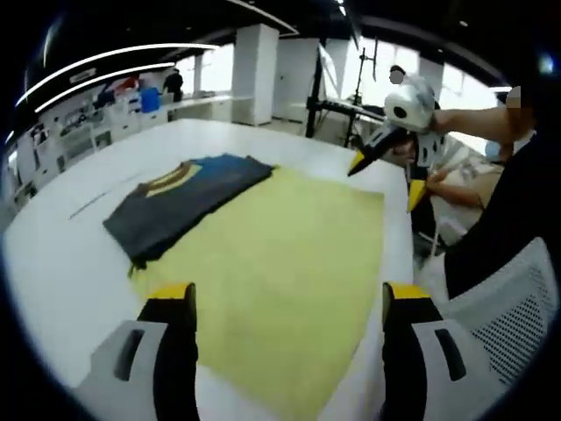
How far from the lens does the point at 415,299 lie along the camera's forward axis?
7.5 cm

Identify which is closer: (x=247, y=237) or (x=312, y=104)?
(x=247, y=237)

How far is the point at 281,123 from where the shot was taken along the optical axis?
4546mm

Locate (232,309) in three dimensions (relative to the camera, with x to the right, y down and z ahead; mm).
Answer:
(-51, 95, 148)

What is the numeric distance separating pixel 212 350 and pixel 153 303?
0.267 feet

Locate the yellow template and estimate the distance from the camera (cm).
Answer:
[290,281], 18.2 cm

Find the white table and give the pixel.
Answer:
[61,254]

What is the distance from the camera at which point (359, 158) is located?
303mm

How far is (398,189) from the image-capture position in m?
0.38

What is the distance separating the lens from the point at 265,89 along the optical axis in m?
3.78

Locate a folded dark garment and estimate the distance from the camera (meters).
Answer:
(180, 204), 0.257 meters

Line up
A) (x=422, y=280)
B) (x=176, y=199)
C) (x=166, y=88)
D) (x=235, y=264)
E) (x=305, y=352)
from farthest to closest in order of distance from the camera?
(x=166, y=88), (x=176, y=199), (x=422, y=280), (x=235, y=264), (x=305, y=352)

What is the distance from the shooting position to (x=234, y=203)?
0.28 meters

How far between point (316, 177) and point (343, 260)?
0.694 ft

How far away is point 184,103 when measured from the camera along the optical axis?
2.29 meters

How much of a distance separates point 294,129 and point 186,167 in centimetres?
400.6

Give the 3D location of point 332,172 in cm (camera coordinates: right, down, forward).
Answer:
(10.1, -7.7, 41.0)

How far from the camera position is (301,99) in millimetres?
4304

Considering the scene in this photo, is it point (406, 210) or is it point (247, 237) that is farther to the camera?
point (406, 210)

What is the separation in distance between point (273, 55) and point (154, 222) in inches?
193.60
